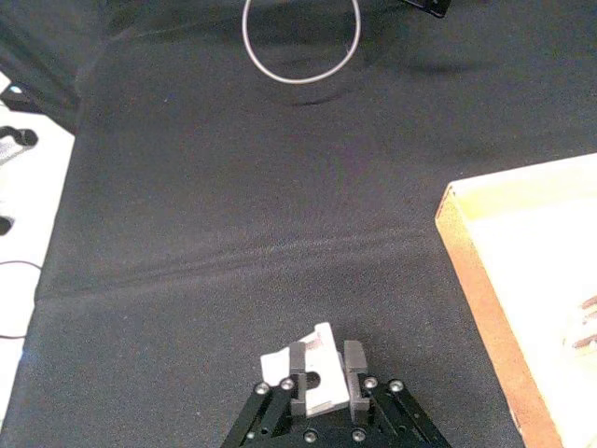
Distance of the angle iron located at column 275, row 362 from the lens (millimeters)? Around 195 millimeters.
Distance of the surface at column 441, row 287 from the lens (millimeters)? Around 217 millimeters.
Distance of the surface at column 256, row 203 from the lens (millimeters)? Around 256 millimeters.
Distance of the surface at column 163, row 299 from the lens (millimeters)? Around 228 millimeters.
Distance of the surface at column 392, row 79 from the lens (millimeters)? Around 304 millimeters.
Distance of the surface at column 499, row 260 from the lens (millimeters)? Around 220 millimeters.
